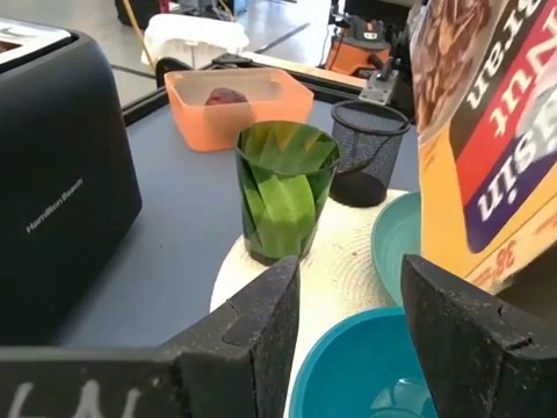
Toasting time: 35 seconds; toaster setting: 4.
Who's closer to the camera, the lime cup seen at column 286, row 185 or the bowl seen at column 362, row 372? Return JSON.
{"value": "bowl"}

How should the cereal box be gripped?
Grip it gently by its sides so the cardboard isn't crushed.

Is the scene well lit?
Yes, the scene is bright enough to see the objects clearly.

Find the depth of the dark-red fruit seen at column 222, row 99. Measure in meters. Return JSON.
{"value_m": 0.513}

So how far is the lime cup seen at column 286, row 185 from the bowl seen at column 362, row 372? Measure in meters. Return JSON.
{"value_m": 0.147}

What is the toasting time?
35 seconds.

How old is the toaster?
Can't tell from the photo.

